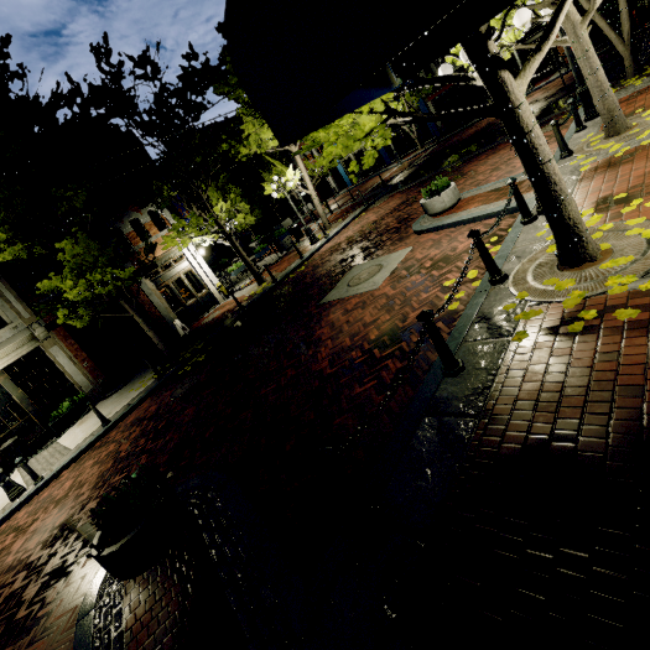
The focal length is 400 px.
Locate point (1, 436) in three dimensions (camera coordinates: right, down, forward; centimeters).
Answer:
(-1084, 369, 1310)

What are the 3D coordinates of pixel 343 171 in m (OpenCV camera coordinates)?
(1.82, -15.39, 38.60)

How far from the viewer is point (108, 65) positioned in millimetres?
11709

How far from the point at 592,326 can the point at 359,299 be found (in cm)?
534

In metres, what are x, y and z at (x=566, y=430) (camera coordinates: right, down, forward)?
(1.93, 0.83, 3.32)

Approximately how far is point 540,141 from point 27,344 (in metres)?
16.1

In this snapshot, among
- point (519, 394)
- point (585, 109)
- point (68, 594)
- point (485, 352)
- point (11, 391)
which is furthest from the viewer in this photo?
point (11, 391)

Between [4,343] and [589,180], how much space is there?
17.1 m

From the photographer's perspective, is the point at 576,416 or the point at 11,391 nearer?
the point at 576,416

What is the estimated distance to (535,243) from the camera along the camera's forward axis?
248 inches

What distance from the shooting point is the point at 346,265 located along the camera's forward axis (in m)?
12.5

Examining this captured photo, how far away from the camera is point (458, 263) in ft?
25.2

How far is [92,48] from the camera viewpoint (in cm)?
1158

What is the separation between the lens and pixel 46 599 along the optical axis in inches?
222

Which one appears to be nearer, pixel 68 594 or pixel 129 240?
pixel 68 594

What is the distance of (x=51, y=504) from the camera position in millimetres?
8813

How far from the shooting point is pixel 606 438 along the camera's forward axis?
10.1ft

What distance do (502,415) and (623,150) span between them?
680 cm

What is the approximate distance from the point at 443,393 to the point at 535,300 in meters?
1.73

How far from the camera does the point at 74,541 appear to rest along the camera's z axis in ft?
21.9

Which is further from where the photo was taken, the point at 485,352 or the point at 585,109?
the point at 585,109

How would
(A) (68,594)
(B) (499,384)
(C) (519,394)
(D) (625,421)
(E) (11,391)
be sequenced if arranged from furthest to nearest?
(E) (11,391)
(A) (68,594)
(B) (499,384)
(C) (519,394)
(D) (625,421)

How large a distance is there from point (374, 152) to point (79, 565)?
23.8 feet
